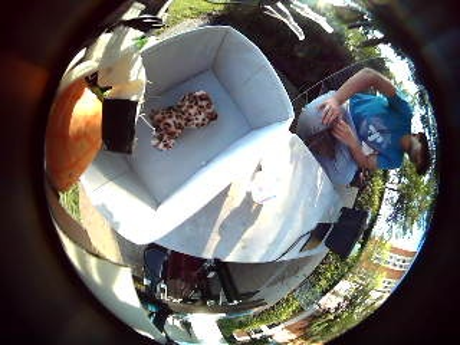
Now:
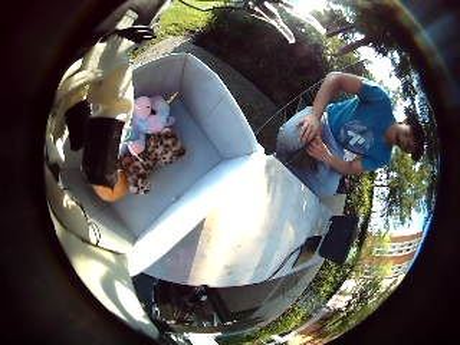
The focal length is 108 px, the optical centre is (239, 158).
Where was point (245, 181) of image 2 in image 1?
[269, 154]
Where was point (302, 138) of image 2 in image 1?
[323, 120]
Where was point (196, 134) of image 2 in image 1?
[227, 103]
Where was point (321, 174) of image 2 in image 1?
[338, 162]
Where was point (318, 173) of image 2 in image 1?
[335, 160]
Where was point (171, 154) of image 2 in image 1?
[204, 116]
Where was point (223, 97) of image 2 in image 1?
[262, 67]
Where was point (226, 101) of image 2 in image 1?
[264, 71]
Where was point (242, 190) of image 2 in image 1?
[266, 162]
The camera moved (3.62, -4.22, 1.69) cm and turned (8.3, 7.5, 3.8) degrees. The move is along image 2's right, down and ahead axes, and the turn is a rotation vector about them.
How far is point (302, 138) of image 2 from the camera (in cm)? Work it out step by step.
In image 1: (323, 120)
Lens distortion: too large to triangulate
Depth by eye ≈ 45.5 cm
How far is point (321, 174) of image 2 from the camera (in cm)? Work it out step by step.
In image 1: (338, 162)
Lens distortion: too large to triangulate
Depth by eye ≈ 60.4 cm
